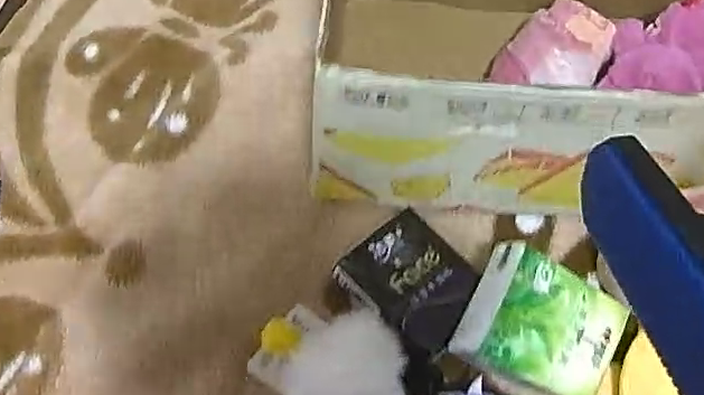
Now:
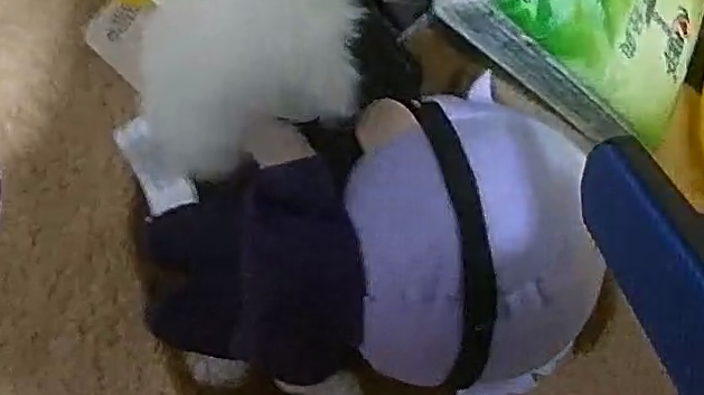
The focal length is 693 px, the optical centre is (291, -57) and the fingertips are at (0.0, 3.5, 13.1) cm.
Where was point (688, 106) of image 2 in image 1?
[613, 375]
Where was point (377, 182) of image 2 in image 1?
out of view
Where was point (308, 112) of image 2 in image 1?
out of view
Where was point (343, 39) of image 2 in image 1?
[398, 375]
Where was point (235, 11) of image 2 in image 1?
[340, 366]
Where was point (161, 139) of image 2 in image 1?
out of view
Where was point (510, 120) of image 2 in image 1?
out of view
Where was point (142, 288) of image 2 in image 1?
out of view
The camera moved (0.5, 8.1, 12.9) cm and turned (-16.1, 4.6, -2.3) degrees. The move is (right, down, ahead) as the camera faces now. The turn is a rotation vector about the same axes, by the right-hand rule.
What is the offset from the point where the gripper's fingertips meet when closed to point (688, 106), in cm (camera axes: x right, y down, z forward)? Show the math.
In image 1: (613, 375)
Lens distortion: too large to triangulate
Depth by eye ≈ 16.8 cm
Right of the camera ≈ 11.2 cm
Down from the camera ≈ 4.6 cm
From the fingertips = (right, down, depth) - fingertips = (11.2, 4.6, 16.8) - (0.0, 3.5, 13.1) = (11.2, 1.1, 3.7) cm
Between the fingers? no
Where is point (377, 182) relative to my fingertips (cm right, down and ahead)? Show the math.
In image 1: out of view, so can't triangulate
Depth by eye ≈ 13.6 cm
Right of the camera ≈ 1.8 cm
Down from the camera ≈ 4.9 cm
From the fingertips = (right, down, depth) - fingertips = (1.8, 4.9, 13.6) - (0.0, 3.5, 13.1) = (1.8, 1.4, 0.5) cm
Between the fingers? maybe
